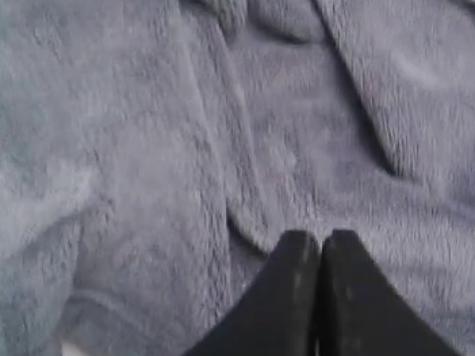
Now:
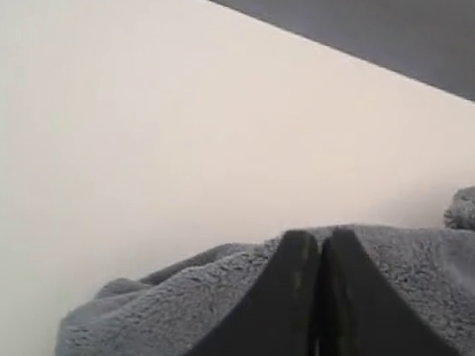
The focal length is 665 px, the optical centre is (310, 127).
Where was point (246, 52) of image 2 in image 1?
out of view
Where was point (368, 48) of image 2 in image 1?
out of view
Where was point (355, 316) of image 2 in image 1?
on the gripper
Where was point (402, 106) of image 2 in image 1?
out of view
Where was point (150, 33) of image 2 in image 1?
out of view
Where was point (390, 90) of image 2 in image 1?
out of view
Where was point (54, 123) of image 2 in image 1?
out of view
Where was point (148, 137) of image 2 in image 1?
out of view
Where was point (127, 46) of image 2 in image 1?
out of view
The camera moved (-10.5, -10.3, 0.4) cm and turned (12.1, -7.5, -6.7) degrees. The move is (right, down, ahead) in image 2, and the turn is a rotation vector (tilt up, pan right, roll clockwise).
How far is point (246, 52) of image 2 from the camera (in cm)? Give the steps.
In image 1: out of view, so can't triangulate
Estimated depth ≈ 43.1 cm
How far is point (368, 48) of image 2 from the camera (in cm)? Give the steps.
In image 1: out of view, so can't triangulate
Estimated depth ≈ 82.6 cm
